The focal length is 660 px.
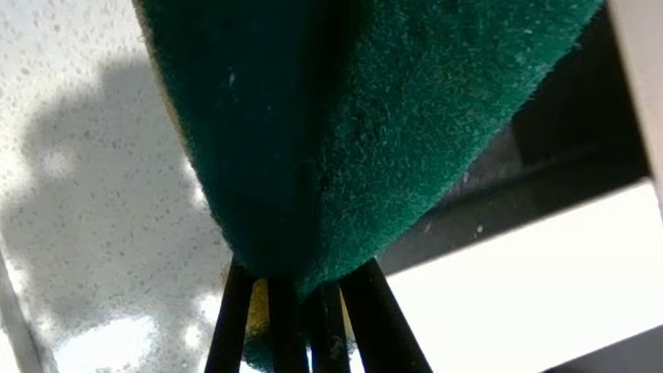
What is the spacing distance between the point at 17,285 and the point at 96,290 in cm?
5.0

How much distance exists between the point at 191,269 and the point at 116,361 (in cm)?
7.8

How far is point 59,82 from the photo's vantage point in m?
0.421

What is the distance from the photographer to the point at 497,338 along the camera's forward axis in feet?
1.548

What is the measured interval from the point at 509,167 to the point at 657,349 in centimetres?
42.7

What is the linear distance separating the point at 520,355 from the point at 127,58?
1.105ft

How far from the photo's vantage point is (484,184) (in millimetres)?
692

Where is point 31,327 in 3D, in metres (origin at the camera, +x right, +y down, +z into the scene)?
(-0.194, 0.091, 0.401)

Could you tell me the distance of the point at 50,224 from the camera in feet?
1.343

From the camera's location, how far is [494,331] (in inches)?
18.59

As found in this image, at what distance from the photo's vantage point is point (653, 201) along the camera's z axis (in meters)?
0.503

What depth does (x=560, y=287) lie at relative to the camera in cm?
48.4

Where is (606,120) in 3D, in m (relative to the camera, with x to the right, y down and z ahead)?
(0.278, -0.064, 0.727)

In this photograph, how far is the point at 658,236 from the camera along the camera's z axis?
0.501 meters

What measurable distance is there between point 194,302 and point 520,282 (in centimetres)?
22.9

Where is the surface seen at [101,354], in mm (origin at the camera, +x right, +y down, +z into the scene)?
(-150, 109, 409)

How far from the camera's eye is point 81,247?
41.2 cm

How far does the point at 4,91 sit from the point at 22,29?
43 millimetres
